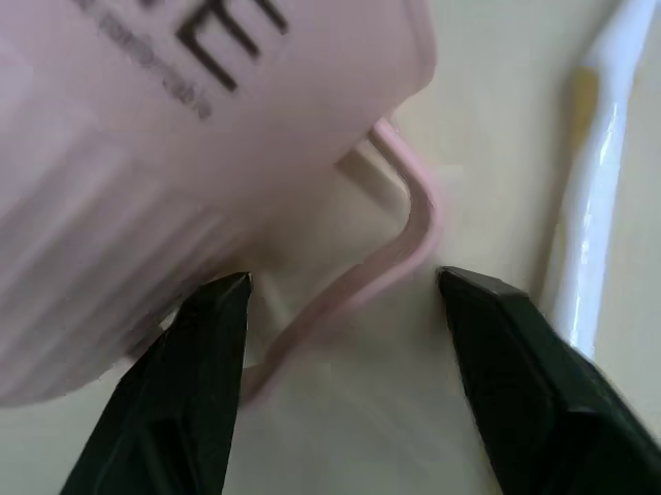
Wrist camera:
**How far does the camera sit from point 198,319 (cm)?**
7.4

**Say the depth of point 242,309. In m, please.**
0.090

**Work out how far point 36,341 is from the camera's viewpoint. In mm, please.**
67

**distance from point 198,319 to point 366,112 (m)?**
0.047

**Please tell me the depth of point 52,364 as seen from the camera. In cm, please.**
7.0

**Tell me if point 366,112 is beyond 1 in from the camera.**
Yes

